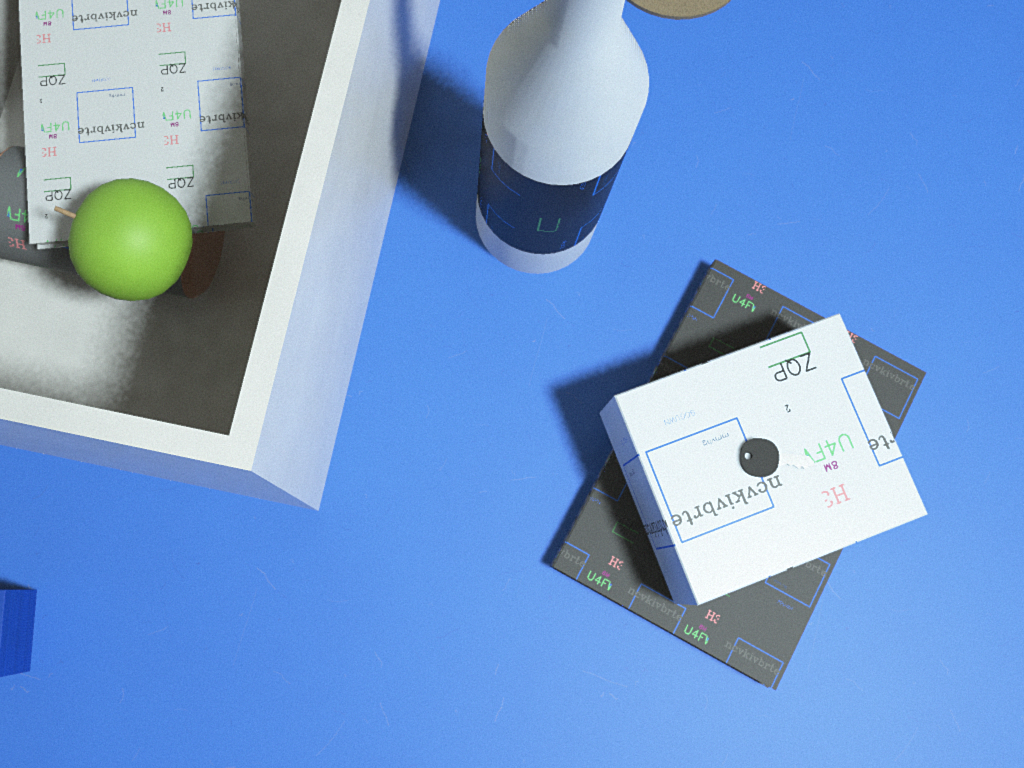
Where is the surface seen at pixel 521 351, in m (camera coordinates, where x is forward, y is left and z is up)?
(0.659, -0.006, 0.020)

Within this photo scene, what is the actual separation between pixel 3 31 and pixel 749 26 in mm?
471

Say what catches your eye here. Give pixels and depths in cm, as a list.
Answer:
- box (779,512): 57.2 cm

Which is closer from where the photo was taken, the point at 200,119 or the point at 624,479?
the point at 200,119

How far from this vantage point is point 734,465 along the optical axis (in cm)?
57.6

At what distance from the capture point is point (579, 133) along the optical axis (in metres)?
0.48

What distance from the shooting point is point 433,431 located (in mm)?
646

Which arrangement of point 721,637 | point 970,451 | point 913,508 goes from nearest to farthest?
1. point 913,508
2. point 721,637
3. point 970,451

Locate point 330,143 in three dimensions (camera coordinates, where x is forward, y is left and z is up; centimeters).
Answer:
(44.5, 7.6, 10.0)

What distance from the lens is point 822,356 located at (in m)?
0.59

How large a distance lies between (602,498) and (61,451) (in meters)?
0.30

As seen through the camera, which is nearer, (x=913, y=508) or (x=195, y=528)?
(x=913, y=508)

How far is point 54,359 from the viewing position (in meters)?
0.64

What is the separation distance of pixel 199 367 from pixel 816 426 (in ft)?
1.18

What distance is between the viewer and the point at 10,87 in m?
0.67

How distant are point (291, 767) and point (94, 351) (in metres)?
0.27

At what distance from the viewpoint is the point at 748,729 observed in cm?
62.4

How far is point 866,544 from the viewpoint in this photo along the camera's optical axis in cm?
64.9
